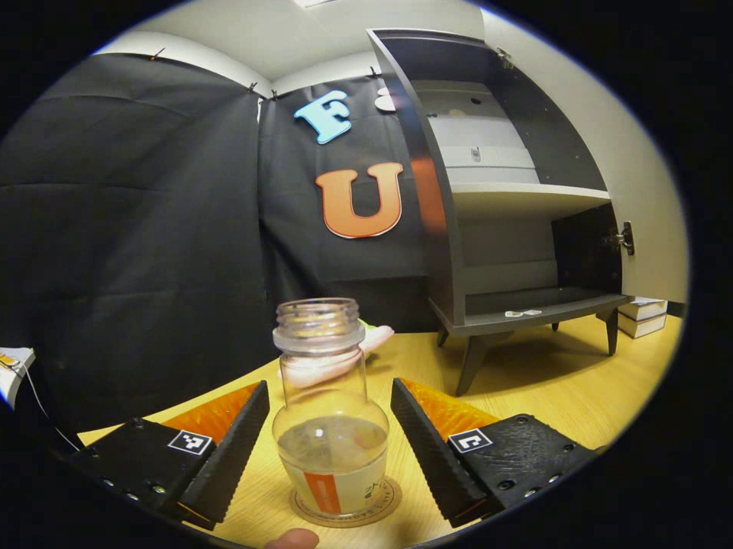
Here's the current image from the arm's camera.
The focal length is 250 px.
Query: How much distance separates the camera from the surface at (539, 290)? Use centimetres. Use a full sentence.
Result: The distance from the camera to the surface at (539, 290) is 44.7 cm.
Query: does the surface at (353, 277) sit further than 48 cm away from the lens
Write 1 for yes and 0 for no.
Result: 1
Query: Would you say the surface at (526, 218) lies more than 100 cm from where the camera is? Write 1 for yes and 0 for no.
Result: 0
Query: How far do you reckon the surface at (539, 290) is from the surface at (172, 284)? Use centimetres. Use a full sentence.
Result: Measured point to point, the surface at (539, 290) and the surface at (172, 284) are 95.8 cm apart.
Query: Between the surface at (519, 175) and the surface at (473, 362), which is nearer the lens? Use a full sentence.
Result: Between the surface at (473, 362) and the surface at (519, 175), the one closer to the camera is the surface at (473, 362).
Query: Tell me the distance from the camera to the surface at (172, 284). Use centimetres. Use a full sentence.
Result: The depth of the surface at (172, 284) is 55.3 cm.
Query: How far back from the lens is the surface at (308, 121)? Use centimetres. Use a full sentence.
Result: The range from the camera to the surface at (308, 121) is 81.9 cm.
